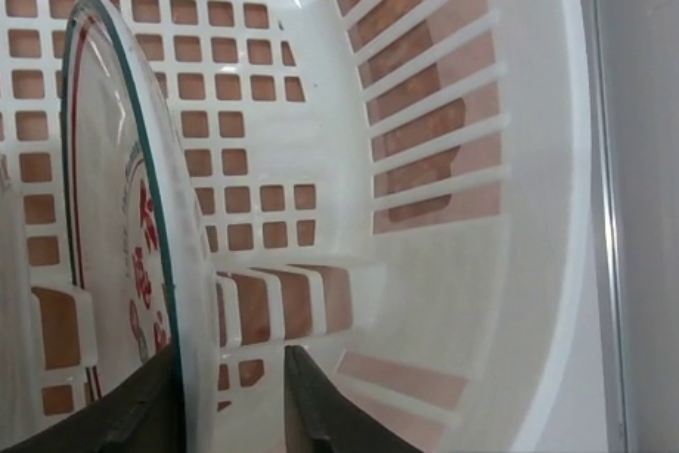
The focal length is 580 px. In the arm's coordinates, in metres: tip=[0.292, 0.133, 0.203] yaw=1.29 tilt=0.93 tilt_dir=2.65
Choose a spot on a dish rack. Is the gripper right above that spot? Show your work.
Dish rack: at (377, 93)
Going straight down, the gripper lands at: (159, 329)
Gap right in the image ≈ 0.115 m
Gap up in the image ≈ 0.132 m
Image right, in the arm's axes = (cos(yaw), sin(yaw)) = (cos(1.29), sin(1.29)) = (0.277, 0.961)
Image up, in the arm's axes = (-sin(yaw), cos(yaw)) = (-0.961, 0.277)
Move = gap right · image right + gap up · image up = 0.115 · (0.277, 0.961) + 0.132 · (-0.961, 0.277) = (-0.095, 0.147) m
Goal = tip + move = (0.292, 0.133) + (-0.095, 0.147) = (0.197, 0.280) m
Distance to move = √((-0.095)² + 0.147²) = 0.175 m
Lined up (within 0.02 m)? 0.175 ≥ 0.02, so no
